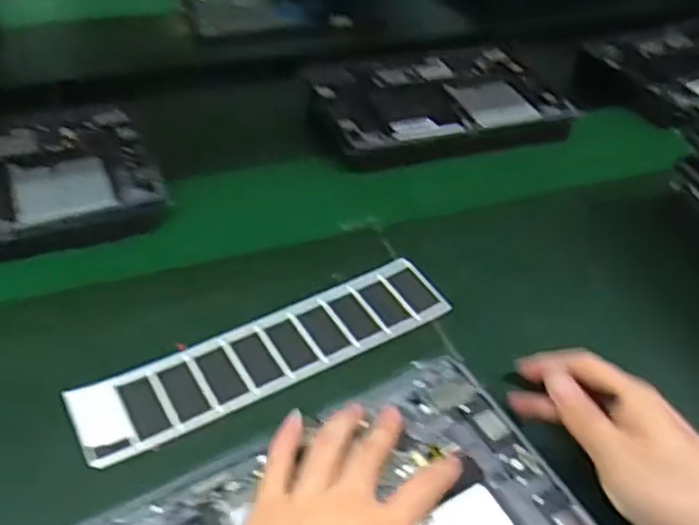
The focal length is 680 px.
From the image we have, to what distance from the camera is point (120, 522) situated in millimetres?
362

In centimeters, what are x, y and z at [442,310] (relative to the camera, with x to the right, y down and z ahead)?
(7.0, 3.6, 51.5)

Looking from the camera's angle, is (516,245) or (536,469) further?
(516,245)

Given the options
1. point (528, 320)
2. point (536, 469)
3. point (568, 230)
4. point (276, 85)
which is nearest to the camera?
point (536, 469)

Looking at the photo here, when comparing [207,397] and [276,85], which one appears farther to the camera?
[276,85]

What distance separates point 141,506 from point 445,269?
297 mm

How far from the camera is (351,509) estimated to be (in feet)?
1.10

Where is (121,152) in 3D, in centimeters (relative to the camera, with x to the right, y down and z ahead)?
(-20.6, -9.9, 61.7)

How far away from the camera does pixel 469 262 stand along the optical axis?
1.853 feet

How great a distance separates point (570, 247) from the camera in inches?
22.54

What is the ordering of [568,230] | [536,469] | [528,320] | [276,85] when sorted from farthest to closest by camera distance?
[276,85] > [568,230] > [528,320] > [536,469]

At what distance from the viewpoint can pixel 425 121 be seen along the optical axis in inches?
26.45

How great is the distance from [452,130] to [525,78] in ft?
0.49

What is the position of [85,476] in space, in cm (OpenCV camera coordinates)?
(-15.7, 12.7, 40.7)

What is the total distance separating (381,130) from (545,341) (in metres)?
0.27

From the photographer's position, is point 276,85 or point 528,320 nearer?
point 528,320

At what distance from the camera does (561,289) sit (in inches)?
21.78

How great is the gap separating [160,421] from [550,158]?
42.2 centimetres

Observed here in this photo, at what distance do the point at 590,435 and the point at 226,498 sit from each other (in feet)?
0.66

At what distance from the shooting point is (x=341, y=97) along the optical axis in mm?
704

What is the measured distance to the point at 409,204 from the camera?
1.987 ft

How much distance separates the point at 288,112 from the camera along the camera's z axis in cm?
70.1

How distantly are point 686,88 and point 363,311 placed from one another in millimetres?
489
